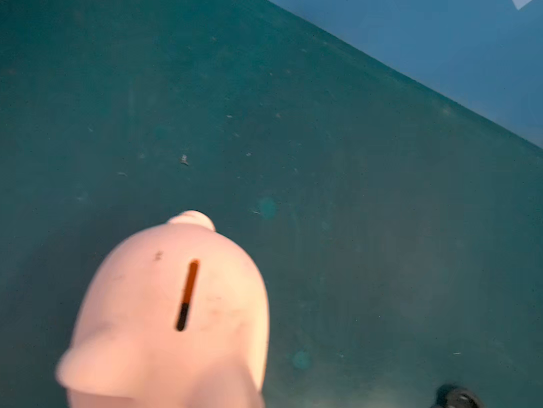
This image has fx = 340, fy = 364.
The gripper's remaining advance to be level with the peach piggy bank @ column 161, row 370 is 3.3 centimetres.
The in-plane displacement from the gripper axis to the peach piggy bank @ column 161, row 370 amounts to 3.7 centimetres left and 2.8 centimetres down.
